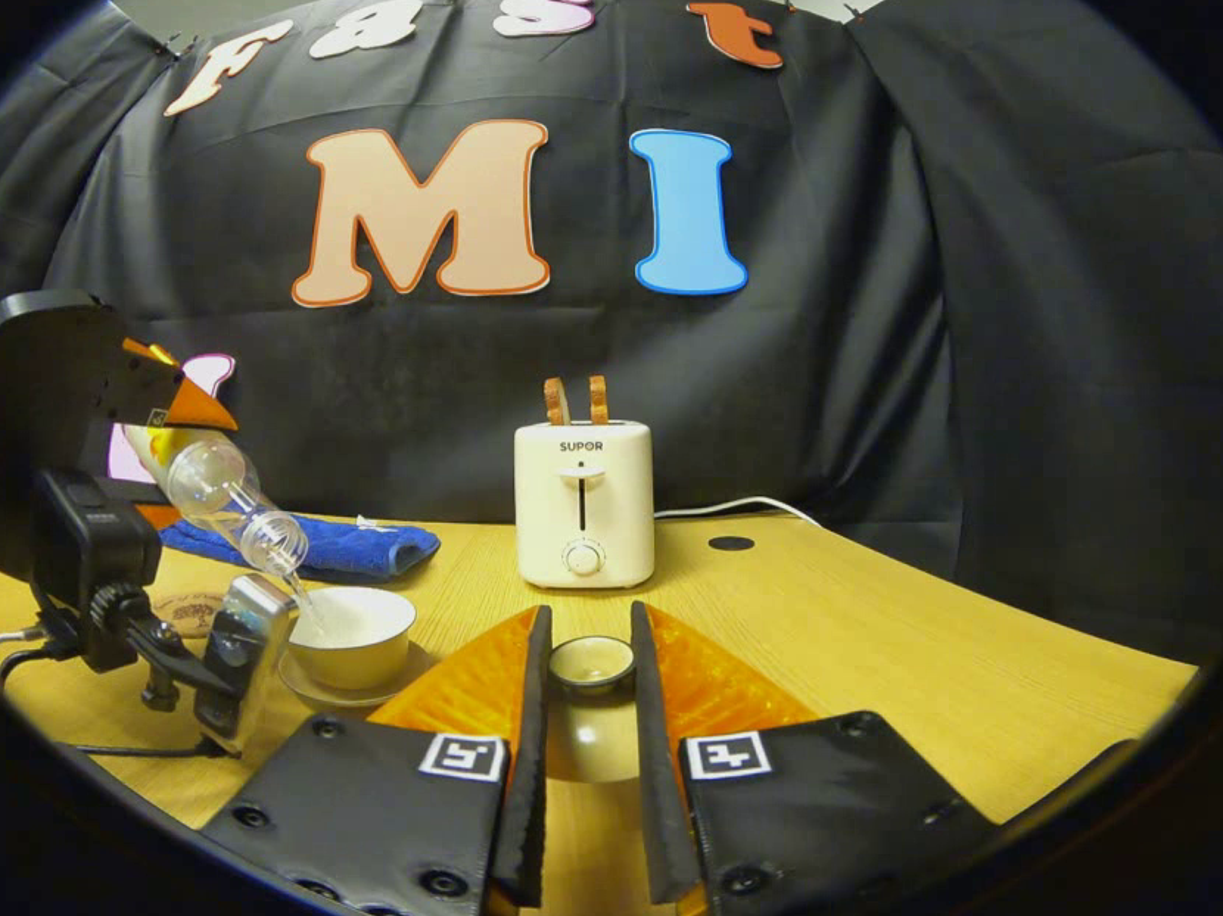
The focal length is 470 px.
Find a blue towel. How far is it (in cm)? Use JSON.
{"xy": [355, 554], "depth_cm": 39.7}
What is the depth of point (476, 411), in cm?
66.9
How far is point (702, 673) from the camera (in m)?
0.10
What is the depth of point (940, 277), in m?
0.55
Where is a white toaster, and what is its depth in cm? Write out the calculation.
Location: (585, 463)
Opposite edges: (514, 505), (652, 505)
Apparent span = 652 − 514 = 138 px
Real span ≈ 12.8 cm
Distance from the camera = focal length × real span / apparent span = 470 × 12.8 / 138 = 43.6 cm
